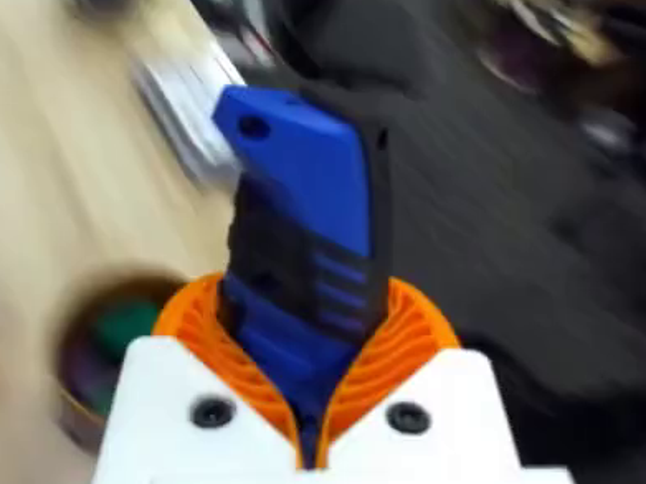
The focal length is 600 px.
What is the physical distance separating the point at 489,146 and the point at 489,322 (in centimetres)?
92.4

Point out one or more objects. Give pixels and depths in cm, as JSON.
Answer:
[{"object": "blue screwdriver", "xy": [291, 266], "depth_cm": 16.5}]

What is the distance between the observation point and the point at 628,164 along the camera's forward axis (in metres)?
3.036

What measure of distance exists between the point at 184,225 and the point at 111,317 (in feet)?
0.600

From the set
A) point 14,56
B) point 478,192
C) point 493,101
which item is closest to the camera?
point 14,56

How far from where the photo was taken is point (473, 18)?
3185mm

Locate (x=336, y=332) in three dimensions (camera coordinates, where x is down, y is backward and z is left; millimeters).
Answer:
(25, -167, -3)

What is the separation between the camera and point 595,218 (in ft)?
8.812

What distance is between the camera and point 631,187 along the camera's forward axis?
2938mm

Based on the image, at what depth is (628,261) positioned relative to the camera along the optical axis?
8.531ft

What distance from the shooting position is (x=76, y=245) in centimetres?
59.3

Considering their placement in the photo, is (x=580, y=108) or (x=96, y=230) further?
(x=580, y=108)

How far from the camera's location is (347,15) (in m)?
1.866

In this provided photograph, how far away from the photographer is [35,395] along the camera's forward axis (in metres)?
0.500

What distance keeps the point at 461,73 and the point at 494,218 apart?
0.878 meters

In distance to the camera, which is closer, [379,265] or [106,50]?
[379,265]

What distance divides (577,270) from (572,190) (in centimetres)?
45.3

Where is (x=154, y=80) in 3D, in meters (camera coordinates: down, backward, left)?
(-0.198, -0.726, 0.206)
